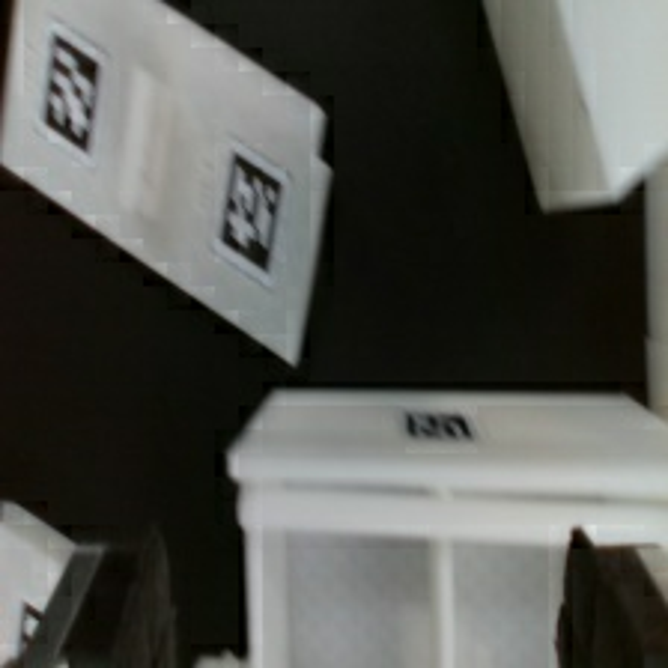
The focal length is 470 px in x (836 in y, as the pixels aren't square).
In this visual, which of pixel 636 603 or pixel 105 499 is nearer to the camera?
pixel 636 603

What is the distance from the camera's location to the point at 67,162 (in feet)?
0.607

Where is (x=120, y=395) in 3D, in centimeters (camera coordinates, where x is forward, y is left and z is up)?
(20.0, 9.2, -1.6)

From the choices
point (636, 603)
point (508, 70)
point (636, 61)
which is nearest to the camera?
point (636, 603)

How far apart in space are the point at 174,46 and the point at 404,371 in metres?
0.112

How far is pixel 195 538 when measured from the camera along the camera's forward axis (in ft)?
0.657

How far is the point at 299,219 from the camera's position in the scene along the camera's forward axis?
17.9 cm

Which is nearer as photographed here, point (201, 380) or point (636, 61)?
point (636, 61)

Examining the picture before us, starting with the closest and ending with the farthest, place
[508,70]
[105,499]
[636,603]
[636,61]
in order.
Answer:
1. [636,603]
2. [636,61]
3. [508,70]
4. [105,499]

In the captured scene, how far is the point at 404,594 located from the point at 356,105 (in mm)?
112

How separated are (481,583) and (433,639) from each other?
2.3 centimetres

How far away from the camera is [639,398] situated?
17.7 centimetres

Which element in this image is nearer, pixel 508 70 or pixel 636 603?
pixel 636 603

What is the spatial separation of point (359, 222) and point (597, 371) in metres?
0.096

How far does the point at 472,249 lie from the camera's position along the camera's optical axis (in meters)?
0.182

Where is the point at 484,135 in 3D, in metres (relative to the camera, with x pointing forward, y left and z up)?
(0.179, -0.055, 0.041)

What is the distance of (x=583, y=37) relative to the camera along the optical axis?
5.67 inches

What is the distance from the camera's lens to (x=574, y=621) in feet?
0.271

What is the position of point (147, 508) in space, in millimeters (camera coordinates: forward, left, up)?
(202, 82, -43)

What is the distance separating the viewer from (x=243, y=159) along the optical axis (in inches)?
7.03

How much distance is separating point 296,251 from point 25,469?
13.5 centimetres

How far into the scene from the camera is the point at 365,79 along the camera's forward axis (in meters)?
0.182

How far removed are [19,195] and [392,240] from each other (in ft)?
0.516
